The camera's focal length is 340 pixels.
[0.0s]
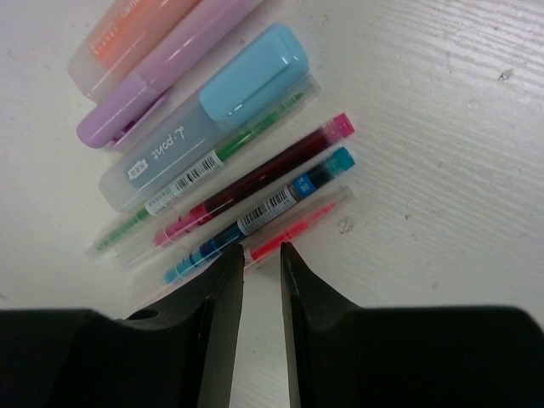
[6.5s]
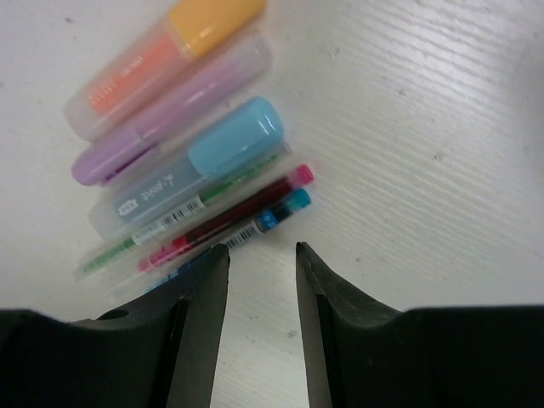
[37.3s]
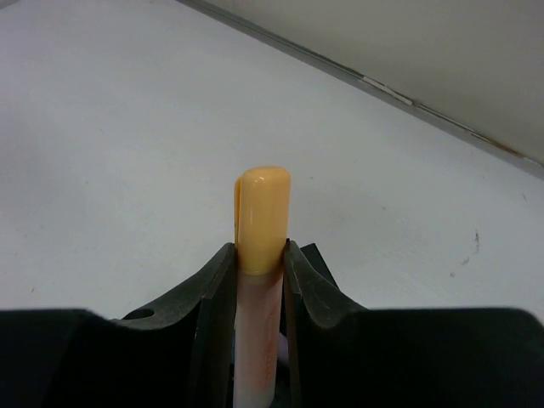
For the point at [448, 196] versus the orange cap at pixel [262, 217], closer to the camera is the orange cap at pixel [262, 217].
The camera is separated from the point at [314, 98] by 447mm.
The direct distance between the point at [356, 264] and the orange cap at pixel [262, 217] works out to 217mm.
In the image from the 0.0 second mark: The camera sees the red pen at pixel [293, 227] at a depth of 153mm.
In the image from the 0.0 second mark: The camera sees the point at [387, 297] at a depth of 151mm.
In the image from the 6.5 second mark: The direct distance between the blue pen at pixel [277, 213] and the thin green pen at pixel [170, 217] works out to 57mm.
